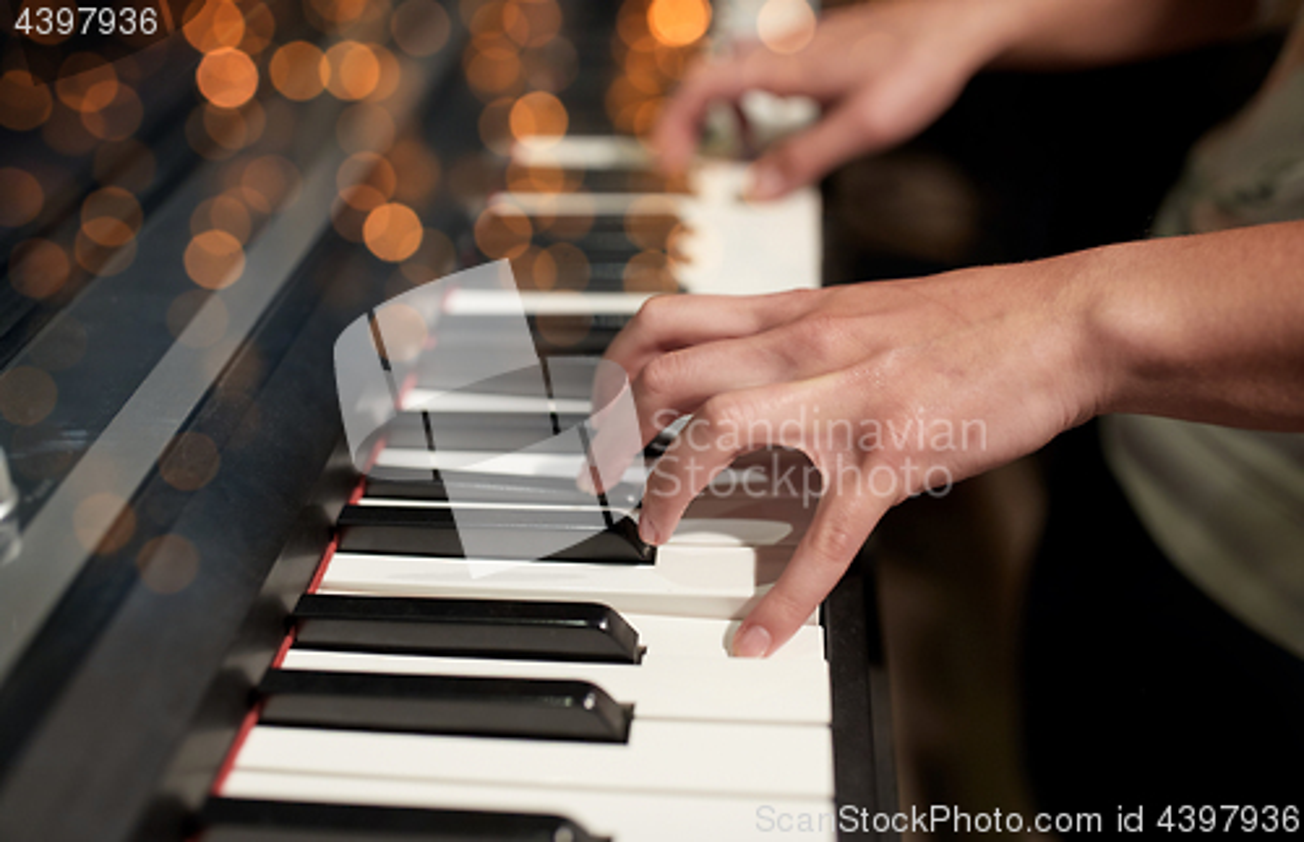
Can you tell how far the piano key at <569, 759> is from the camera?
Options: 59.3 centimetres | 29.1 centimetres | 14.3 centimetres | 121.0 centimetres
29.1 centimetres
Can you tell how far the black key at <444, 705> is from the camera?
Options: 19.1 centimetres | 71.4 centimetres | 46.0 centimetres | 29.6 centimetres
29.6 centimetres
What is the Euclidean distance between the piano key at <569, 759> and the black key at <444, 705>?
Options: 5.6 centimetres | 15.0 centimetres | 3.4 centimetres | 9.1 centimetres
3.4 centimetres
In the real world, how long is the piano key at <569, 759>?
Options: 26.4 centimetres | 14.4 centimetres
14.4 centimetres
